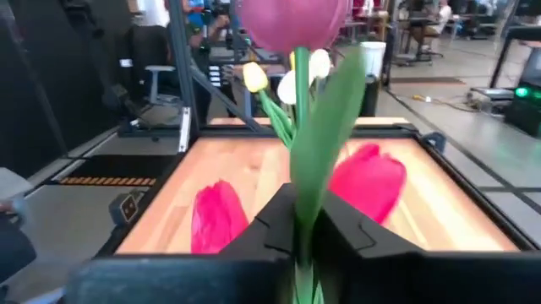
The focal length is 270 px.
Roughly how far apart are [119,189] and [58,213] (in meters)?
0.418

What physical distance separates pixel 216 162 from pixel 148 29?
2.505 meters

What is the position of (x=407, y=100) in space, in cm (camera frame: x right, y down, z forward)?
(192.5, -68.9, 378.0)

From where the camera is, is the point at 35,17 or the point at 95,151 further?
the point at 95,151

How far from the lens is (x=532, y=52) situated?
288.7cm

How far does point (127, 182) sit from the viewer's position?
2.279 m

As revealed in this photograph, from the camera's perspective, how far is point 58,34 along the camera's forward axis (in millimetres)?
2505

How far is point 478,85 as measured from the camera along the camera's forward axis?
398.5 centimetres

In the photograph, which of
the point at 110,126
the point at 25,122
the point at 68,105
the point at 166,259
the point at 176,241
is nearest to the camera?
the point at 166,259

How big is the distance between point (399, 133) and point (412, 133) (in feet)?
0.126

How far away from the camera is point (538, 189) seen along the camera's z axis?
6.293ft

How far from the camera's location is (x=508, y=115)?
116.46 inches

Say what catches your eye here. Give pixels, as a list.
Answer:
- dark maroon tulip [292,21]
- green leaf [325,127]

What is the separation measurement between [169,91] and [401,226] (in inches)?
103.59

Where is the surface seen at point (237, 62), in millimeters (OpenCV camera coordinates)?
(-267, -722, 2277)

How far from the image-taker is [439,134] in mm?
817

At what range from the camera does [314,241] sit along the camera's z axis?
0.298 ft

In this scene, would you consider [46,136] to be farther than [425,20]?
No
